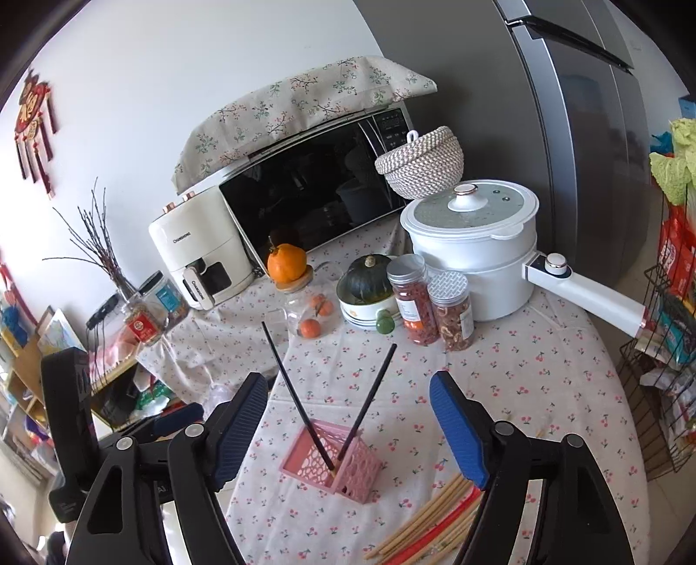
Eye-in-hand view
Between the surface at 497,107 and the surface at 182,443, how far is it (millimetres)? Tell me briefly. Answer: 704 millimeters
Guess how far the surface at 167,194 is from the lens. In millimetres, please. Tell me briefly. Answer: Depth: 685 millimeters.
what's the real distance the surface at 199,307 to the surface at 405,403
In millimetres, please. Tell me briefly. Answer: They're about 609 millimeters apart.
